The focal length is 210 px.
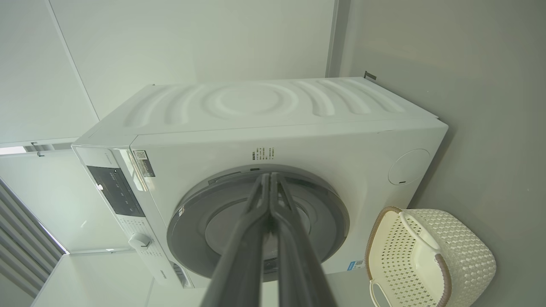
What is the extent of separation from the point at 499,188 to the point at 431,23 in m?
0.401

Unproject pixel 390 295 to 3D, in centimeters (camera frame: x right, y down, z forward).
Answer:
(32.2, 38.7, 55.6)

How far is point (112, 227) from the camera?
4.414ft

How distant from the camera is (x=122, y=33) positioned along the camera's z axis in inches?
31.61

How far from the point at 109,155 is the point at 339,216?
1.664ft

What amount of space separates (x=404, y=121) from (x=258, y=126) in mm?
329

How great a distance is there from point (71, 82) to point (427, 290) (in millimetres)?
1468

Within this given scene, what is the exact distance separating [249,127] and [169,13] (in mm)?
680

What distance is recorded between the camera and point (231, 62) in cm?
89.3

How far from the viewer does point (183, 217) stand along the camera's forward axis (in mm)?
447

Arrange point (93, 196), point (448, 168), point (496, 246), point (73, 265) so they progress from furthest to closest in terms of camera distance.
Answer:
point (73, 265) > point (93, 196) > point (448, 168) > point (496, 246)

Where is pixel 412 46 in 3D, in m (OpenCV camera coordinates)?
(0.383, -0.288, 0.558)

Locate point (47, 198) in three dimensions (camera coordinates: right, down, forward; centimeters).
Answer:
(-131.2, 27.3, 118.0)

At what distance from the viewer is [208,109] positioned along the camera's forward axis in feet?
1.690

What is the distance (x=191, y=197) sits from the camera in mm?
426

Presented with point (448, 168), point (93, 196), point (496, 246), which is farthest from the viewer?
point (93, 196)

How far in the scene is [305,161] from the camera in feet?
1.466

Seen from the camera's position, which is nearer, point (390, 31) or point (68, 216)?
point (390, 31)

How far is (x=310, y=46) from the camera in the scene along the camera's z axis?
89.2 centimetres

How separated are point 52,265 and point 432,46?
7.586 feet

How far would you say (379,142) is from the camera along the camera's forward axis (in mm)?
442

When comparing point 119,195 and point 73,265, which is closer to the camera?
point 119,195

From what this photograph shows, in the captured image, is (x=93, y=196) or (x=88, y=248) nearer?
(x=93, y=196)
